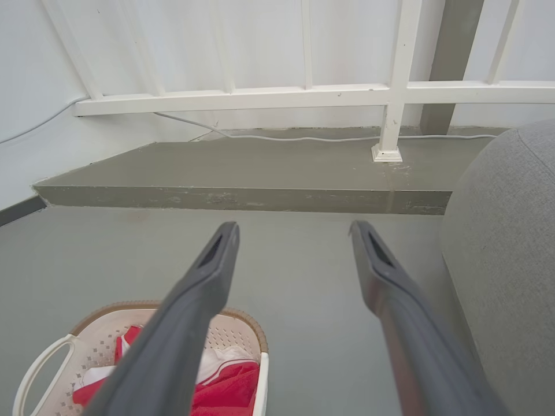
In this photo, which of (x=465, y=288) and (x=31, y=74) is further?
(x=31, y=74)

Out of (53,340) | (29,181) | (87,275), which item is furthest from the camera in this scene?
(29,181)

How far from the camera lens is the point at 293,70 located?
0.867 meters

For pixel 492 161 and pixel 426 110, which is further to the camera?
pixel 426 110

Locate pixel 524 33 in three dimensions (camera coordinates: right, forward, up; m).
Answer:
(0.622, 0.664, 0.440)

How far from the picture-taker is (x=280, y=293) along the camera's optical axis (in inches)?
21.82

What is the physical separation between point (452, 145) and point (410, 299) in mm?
858

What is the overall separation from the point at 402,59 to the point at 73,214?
37.72 inches

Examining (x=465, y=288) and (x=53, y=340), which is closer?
(x=465, y=288)

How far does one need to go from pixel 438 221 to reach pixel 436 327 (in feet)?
2.231

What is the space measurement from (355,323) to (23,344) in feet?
2.071

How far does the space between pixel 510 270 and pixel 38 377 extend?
73.0cm

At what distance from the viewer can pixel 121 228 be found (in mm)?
759

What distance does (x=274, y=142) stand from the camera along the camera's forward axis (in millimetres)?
885

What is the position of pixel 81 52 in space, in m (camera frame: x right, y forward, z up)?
(-0.493, 0.704, 0.392)

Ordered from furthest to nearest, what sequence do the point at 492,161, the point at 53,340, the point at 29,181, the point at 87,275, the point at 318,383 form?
the point at 29,181
the point at 87,275
the point at 53,340
the point at 318,383
the point at 492,161

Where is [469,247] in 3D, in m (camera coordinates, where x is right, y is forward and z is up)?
(0.258, 0.370, -0.053)

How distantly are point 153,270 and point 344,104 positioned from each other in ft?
1.911

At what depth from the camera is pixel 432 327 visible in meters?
0.064

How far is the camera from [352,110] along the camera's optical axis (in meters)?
0.895

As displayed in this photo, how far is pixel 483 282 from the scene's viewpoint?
0.331 m

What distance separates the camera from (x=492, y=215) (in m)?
0.325

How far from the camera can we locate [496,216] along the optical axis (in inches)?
12.49
